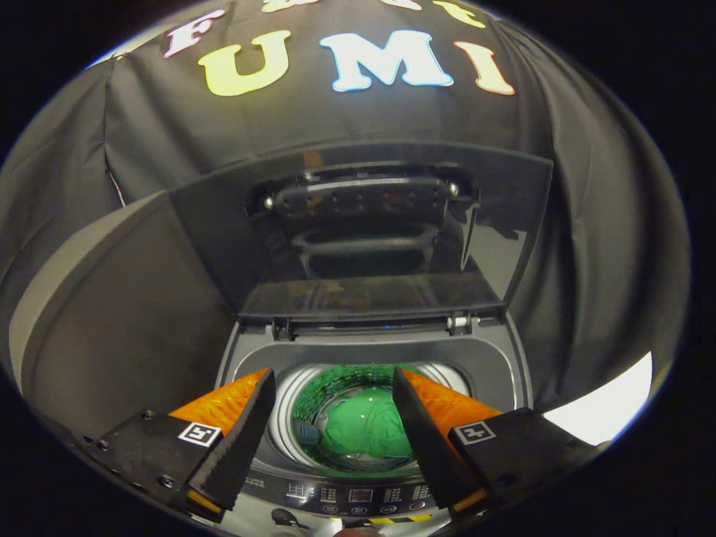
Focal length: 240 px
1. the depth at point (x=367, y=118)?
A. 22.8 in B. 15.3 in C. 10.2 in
A. 22.8 in
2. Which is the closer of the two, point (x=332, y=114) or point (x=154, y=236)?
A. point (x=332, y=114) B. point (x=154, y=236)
B. point (x=154, y=236)
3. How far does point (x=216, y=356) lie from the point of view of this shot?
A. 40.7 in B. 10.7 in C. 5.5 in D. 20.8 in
B. 10.7 in
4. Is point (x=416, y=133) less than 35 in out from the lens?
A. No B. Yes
B. Yes
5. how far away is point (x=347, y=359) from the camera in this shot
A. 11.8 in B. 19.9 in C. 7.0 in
A. 11.8 in
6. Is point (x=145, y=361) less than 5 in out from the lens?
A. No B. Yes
A. No
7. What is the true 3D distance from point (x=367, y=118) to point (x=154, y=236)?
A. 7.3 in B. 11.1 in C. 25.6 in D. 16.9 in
C. 25.6 in
